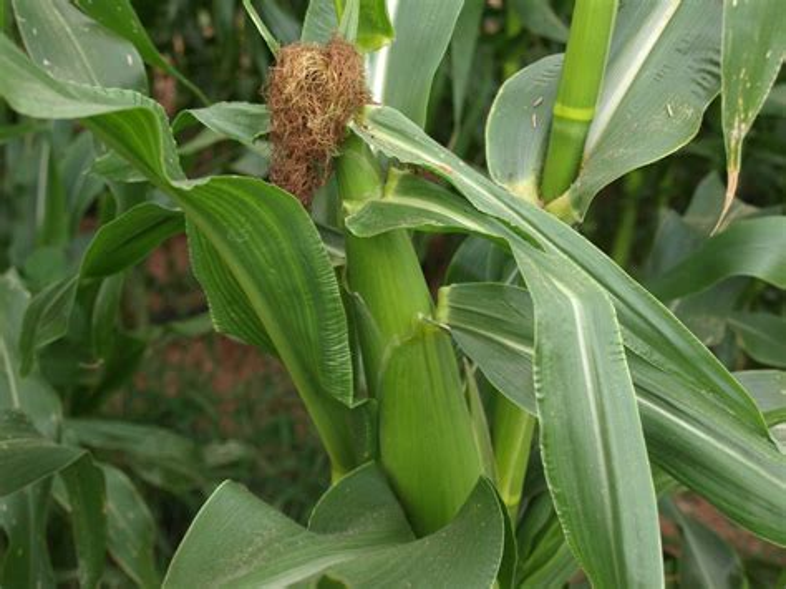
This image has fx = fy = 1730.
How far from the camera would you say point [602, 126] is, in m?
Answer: 1.144 meters
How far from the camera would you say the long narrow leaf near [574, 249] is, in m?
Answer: 0.955 meters
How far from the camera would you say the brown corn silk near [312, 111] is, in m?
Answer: 0.994 meters
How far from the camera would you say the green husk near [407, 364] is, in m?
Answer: 1.056 meters
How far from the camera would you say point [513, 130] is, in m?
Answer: 1.147 meters
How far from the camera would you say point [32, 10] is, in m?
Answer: 1.163 meters
